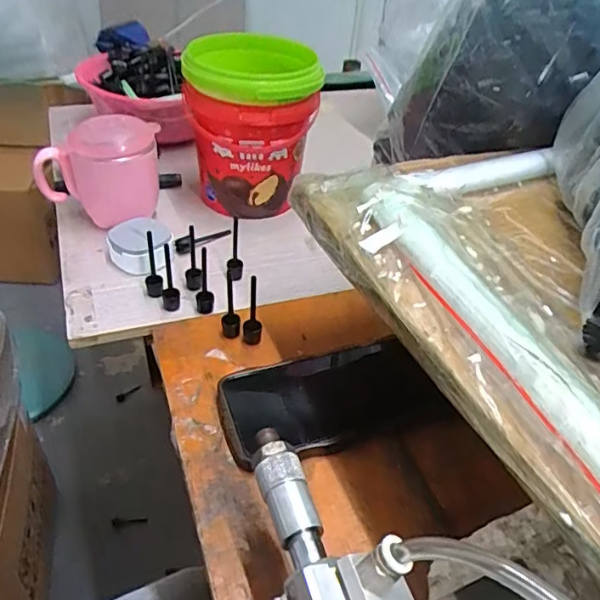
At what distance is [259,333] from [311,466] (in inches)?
4.71

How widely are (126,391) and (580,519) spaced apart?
122.4 cm

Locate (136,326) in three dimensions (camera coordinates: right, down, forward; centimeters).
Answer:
(-13.4, 2.2, 45.1)

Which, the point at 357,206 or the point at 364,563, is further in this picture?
the point at 357,206

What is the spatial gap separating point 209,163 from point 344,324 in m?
0.231

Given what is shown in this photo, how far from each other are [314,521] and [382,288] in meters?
0.123

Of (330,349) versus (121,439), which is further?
(121,439)

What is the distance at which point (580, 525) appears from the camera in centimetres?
19.5

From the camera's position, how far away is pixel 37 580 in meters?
0.846

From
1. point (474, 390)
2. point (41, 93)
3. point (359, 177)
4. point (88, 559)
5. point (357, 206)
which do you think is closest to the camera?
point (474, 390)

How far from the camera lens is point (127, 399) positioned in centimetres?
127.3

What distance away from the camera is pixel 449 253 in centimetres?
29.2

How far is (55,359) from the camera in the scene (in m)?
1.335

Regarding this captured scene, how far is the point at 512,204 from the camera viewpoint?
0.369m

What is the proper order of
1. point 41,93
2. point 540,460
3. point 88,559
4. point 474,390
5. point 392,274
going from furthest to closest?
point 41,93 > point 88,559 > point 392,274 > point 474,390 > point 540,460

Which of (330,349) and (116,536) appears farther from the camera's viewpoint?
(116,536)

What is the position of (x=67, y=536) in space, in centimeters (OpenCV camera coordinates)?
(-44.8, 45.6, 106.0)

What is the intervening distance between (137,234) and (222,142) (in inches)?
4.68

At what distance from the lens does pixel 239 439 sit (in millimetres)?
367

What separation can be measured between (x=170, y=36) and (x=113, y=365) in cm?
76.2

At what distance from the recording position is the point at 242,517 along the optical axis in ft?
1.087

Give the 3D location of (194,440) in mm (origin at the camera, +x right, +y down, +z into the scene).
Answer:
(-71, 95, 370)

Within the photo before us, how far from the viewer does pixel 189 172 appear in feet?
2.191
